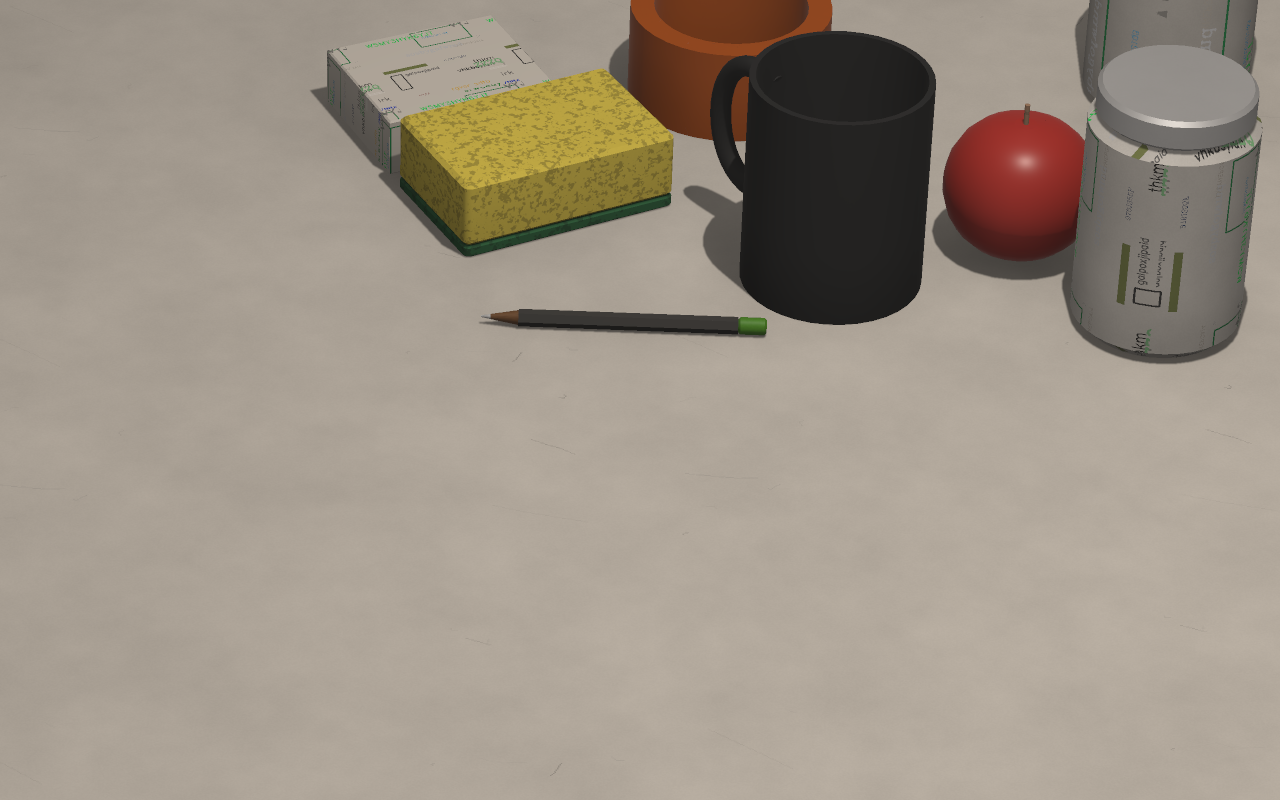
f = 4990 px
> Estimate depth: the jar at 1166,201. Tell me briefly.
The depth of the jar at 1166,201 is 2.23 meters.
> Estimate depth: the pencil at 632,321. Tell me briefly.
The depth of the pencil at 632,321 is 2.28 meters.
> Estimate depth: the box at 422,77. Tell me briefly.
The depth of the box at 422,77 is 2.41 meters.
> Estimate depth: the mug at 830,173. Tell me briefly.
The depth of the mug at 830,173 is 2.25 meters.
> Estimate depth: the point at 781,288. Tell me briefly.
The depth of the point at 781,288 is 2.29 meters.
